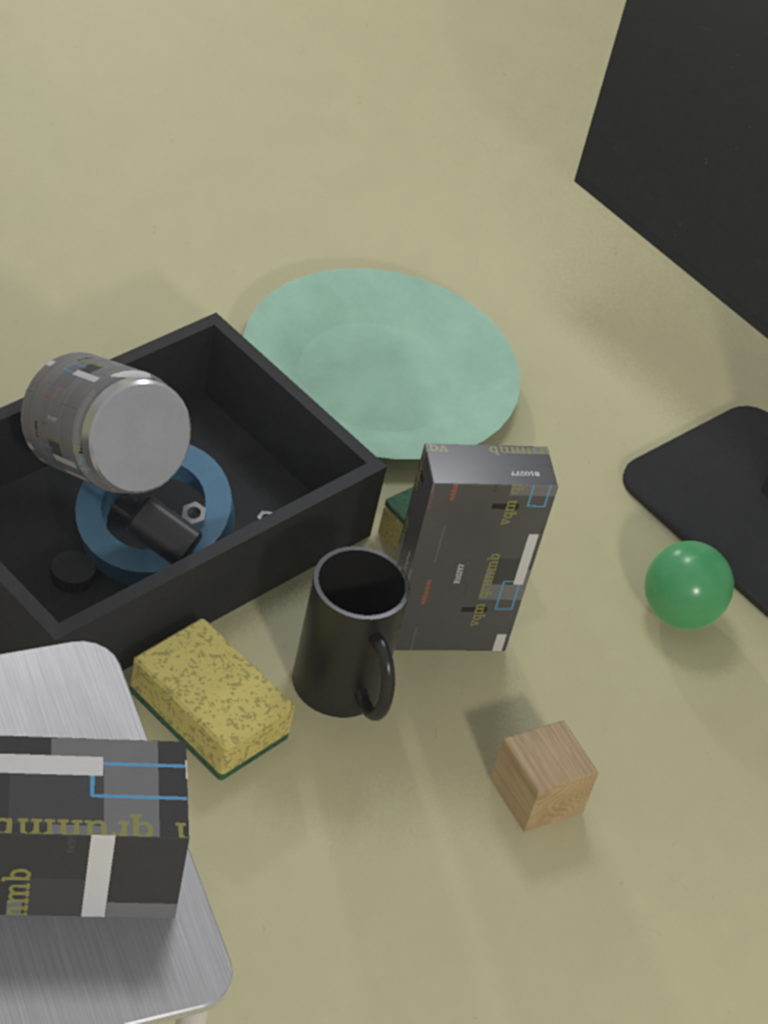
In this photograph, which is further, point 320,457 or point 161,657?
point 320,457

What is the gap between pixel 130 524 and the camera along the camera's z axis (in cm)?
151.4

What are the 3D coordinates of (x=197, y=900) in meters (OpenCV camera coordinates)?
(-0.105, 0.219, 1.218)

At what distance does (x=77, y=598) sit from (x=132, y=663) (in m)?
0.070

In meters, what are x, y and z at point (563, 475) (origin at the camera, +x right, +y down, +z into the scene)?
(0.143, -0.029, 1.727)

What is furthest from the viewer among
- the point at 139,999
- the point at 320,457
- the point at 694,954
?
the point at 320,457

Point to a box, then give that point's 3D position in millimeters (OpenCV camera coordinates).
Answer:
(472, 543), at (61, 22, 1493)

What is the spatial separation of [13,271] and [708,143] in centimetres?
57.8

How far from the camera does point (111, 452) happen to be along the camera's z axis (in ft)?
4.839

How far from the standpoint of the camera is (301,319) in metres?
1.789

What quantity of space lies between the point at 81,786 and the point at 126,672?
0.348 meters

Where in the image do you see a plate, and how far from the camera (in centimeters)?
(390, 358), 178.3 centimeters

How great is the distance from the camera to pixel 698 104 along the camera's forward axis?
1.617m

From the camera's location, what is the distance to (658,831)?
1.493 m

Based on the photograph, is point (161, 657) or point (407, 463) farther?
point (407, 463)

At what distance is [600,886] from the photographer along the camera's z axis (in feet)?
4.763

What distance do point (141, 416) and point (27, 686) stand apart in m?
0.252

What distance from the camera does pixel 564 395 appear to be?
1794mm

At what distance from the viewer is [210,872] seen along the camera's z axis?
1.407 metres
